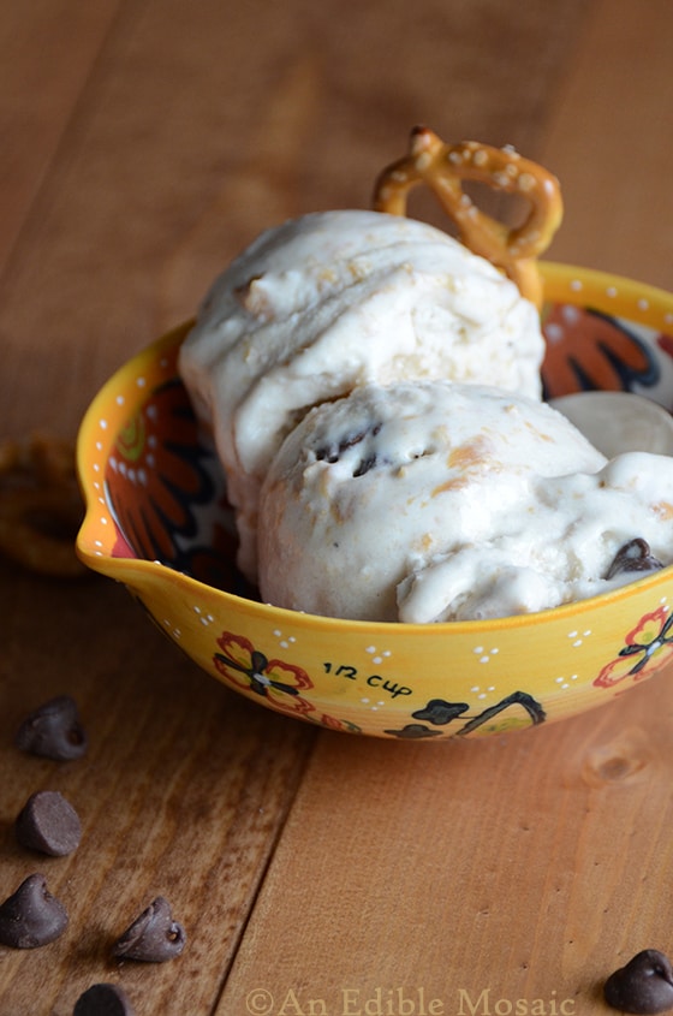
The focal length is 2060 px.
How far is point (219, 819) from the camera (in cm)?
32.0
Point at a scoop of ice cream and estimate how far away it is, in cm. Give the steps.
Position in the image: (343, 333)
Edge pixels: (188, 387), (501, 275)
Apparent size = √((501 - 188)² + (387 - 275)²) = 332 px
True size ≈ 5.3 cm
Depth = focal length · true size / apparent size = 2060 · 5.3 / 332 = 32.9 cm
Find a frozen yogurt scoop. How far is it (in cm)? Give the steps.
Position in the image: (454, 508)
Edge pixels: (260, 511), (671, 508)
Apparent size = √((671 - 260)² + (511 - 508)²) = 411 px
True size ≈ 6.1 cm
Depth = focal length · true size / apparent size = 2060 · 6.1 / 411 = 30.6 cm
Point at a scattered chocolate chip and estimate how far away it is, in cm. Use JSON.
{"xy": [153, 936], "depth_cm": 29.6}
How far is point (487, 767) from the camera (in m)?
0.324
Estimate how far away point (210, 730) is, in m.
0.336
